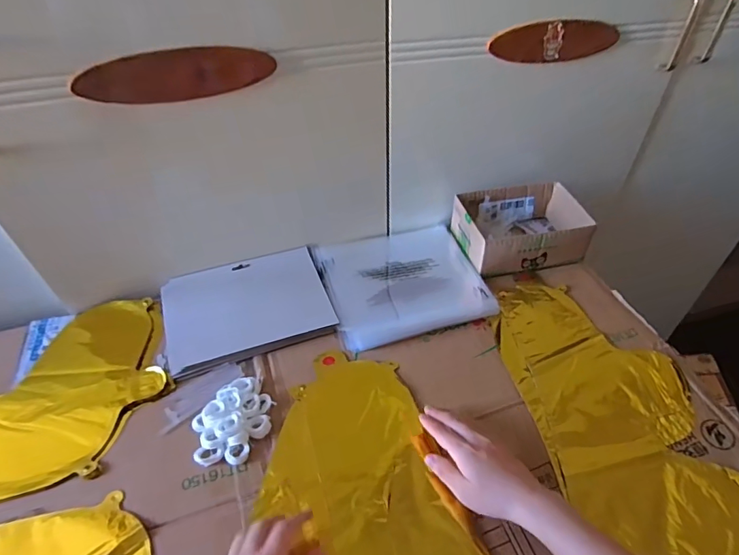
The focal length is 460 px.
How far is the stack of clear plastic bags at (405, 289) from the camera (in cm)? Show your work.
Edge pixels: (331, 303), (472, 264)
Actual size ~ 21.1 cm
Size in the image = sqrt((472 - 331)**2 + (303 - 264)**2) = 146 px
Depth = focal length * actual size / size in the image = 460 * 21.1 / 146 = 66.5 cm
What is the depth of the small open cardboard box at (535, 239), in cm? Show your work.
Edge pixels: (455, 239), (592, 218)
Actual size ~ 21.3 cm
Size in the image = sqrt((592 - 455)**2 + (239 - 218)**2) = 139 px
Depth = focal length * actual size / size in the image = 460 * 21.3 / 139 = 70.5 cm
